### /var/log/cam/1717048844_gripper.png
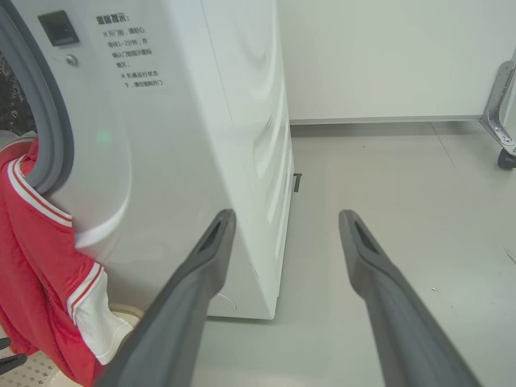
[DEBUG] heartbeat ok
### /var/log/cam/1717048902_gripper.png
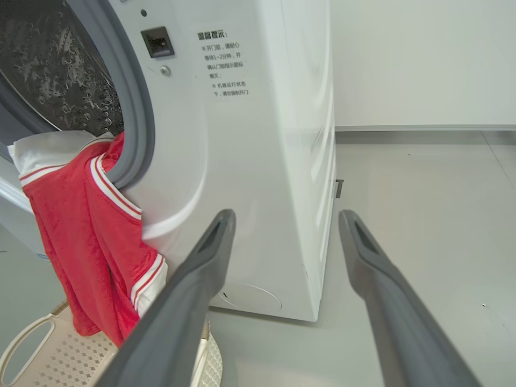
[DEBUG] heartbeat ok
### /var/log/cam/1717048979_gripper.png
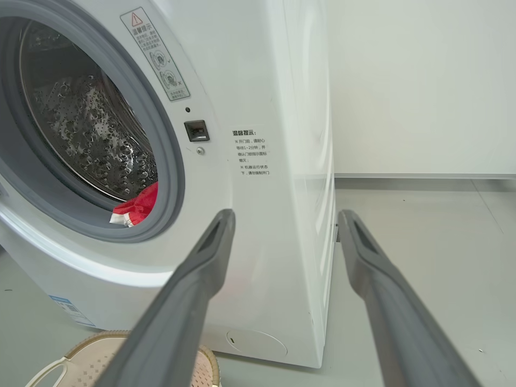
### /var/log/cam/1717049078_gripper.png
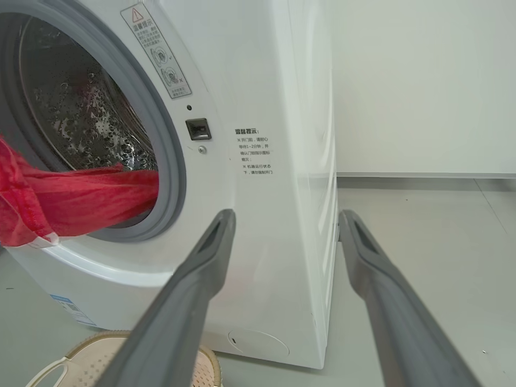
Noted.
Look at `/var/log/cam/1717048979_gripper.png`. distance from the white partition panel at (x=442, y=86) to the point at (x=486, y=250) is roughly 48.0cm
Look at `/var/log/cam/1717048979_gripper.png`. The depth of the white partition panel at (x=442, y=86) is 74.6cm.
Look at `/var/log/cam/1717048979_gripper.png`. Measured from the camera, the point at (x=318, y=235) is 42.9cm away.
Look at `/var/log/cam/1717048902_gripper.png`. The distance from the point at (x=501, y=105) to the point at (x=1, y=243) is 166.8cm.
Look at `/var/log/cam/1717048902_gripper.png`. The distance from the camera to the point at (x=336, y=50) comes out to 78.2cm.
